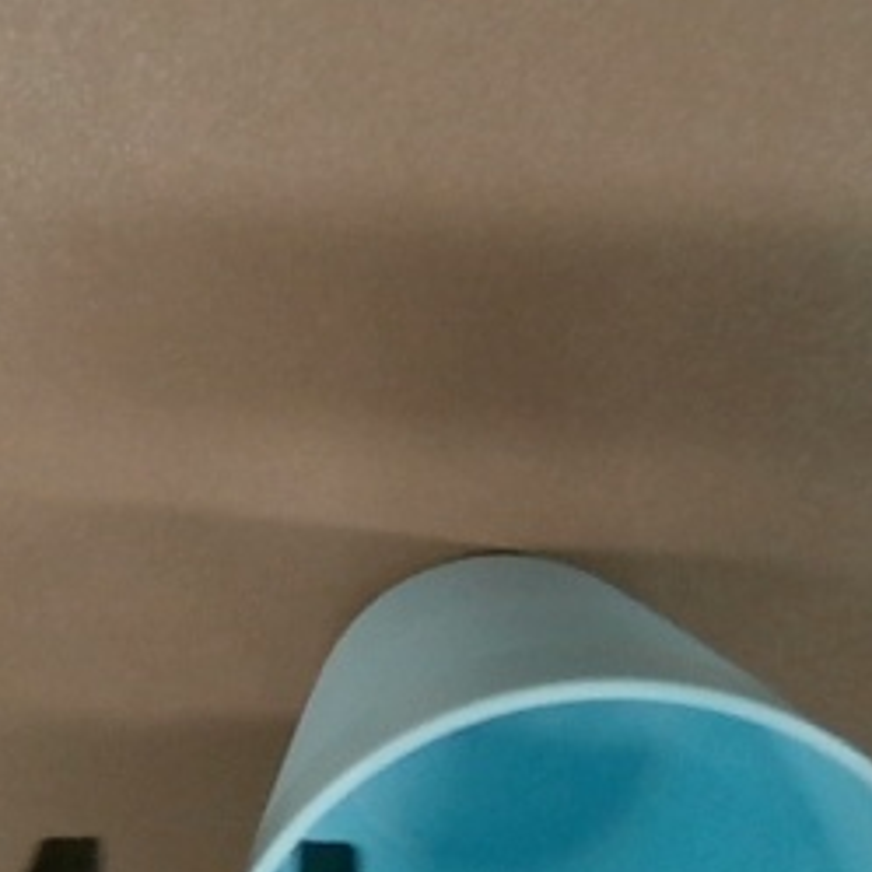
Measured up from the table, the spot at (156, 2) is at zero centimetres.
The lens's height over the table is twenty centimetres.
